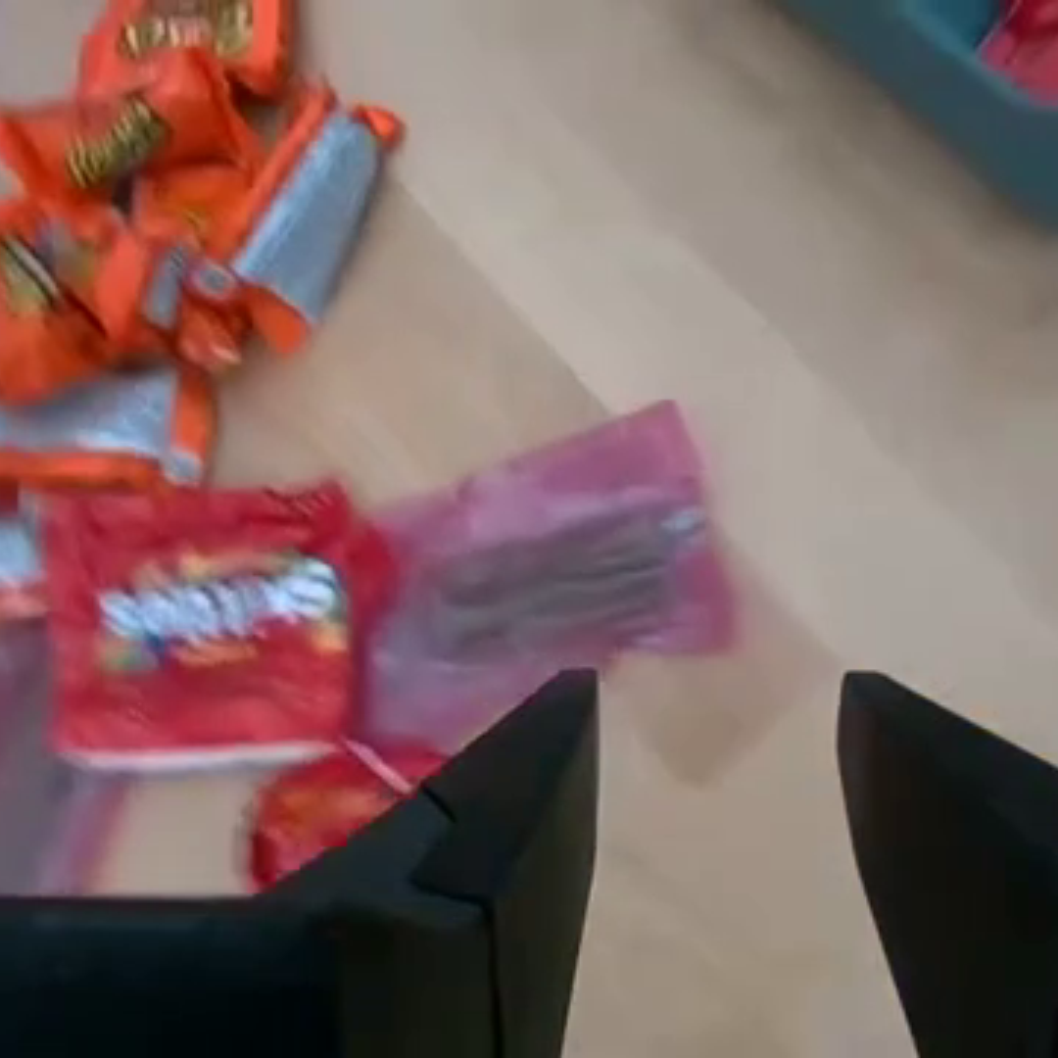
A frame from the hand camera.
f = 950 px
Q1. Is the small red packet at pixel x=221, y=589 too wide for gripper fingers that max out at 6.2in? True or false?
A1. False

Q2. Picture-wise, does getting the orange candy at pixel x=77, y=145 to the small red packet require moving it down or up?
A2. down

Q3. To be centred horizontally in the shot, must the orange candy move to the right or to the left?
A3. right

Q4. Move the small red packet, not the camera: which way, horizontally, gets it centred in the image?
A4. right

